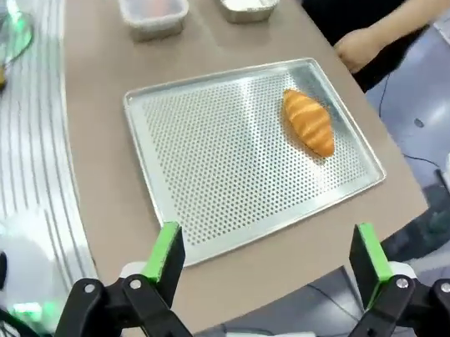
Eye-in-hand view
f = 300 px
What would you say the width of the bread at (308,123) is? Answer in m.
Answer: 0.067
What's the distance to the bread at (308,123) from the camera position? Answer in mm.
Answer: 516
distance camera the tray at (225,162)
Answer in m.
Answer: 0.484
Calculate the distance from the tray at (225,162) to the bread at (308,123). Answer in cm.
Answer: 15.6
